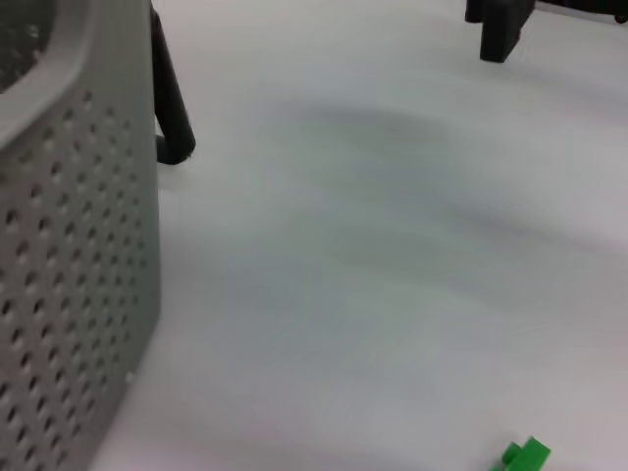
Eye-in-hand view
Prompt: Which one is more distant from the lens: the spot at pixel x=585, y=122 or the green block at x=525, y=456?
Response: the spot at pixel x=585, y=122

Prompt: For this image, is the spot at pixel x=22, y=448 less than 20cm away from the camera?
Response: yes

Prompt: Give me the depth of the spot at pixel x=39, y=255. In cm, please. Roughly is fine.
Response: 15cm

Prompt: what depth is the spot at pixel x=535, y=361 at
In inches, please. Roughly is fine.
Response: 11in

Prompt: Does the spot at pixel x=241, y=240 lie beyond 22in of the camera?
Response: no

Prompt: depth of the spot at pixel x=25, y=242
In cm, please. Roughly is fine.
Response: 15cm

